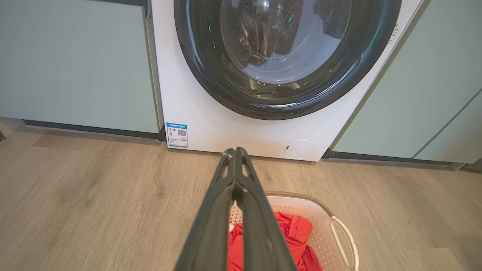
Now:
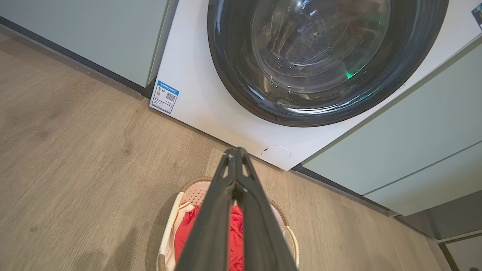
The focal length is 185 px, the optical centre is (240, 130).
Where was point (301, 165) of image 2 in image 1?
[330, 150]
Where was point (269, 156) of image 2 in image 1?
[293, 153]
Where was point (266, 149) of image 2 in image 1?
[287, 147]
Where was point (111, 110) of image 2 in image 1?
[137, 163]
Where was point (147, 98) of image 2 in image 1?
[165, 141]
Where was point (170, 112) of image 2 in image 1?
[187, 146]
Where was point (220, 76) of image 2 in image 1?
[214, 97]
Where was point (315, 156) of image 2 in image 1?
[341, 135]
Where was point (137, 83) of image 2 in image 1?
[151, 131]
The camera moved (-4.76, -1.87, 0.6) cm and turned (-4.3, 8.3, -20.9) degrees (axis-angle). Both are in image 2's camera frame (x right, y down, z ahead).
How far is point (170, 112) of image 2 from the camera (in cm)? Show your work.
Same point in image 1: (187, 146)
Lens distortion: small
Corrected for the turn = (187, 146) rotated by (4.3, -8.3, 20.9) degrees = (157, 107)
Disparity in x = 157 - 170 = -13 px
Pixels from centre = 157 - 240 = -83 px
Depth = (focal length * move right - pixels from centre * move ahead) / disparity = (185 * (-4.76) - (-83) * 0.6) / (-13) = (-880.6 - (-49.8)) / (-13) = -830.8 / (-13) = 63.9 cm
